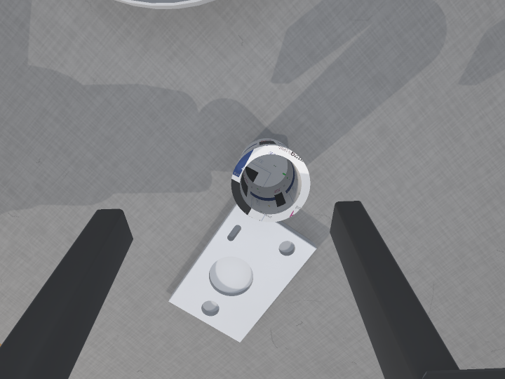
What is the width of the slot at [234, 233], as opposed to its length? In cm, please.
0.5 cm
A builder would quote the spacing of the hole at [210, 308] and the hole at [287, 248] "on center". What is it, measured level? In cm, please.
7.7 cm
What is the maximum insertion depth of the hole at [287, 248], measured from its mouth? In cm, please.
0.5 cm
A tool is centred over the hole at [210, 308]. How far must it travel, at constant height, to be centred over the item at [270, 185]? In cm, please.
11.8 cm
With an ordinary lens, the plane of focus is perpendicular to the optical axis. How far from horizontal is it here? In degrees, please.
14 degrees
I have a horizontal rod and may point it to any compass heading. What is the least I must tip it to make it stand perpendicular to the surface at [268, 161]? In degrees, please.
90 degrees
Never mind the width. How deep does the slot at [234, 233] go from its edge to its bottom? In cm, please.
0.7 cm
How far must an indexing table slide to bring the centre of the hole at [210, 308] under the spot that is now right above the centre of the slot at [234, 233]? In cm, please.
6.6 cm
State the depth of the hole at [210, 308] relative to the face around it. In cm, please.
0.5 cm
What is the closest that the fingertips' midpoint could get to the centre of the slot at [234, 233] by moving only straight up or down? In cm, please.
3.0 cm
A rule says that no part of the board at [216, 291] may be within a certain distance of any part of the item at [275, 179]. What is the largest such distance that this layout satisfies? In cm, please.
0.9 cm
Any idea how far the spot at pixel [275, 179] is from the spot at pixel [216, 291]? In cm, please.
9.7 cm
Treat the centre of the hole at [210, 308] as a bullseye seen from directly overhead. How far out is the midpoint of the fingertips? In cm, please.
9.6 cm
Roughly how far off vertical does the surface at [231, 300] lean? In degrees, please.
89 degrees
